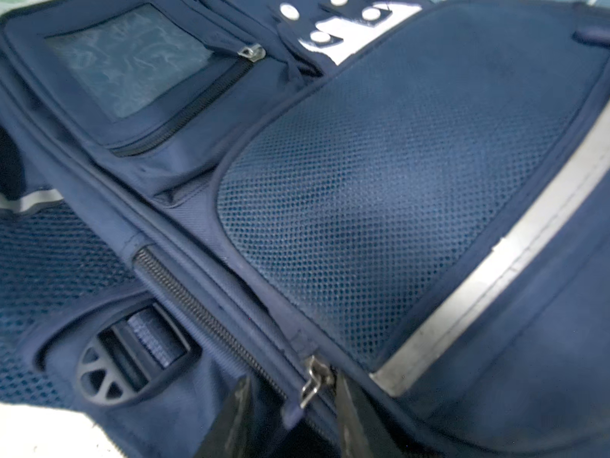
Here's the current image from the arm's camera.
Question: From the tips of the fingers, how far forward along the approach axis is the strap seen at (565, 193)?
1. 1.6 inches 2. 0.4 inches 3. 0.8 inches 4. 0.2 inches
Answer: 3

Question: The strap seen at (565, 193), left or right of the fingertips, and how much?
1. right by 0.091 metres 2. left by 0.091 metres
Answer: 1

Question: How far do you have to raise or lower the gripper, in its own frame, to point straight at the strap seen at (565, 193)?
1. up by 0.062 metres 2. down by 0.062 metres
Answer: 1

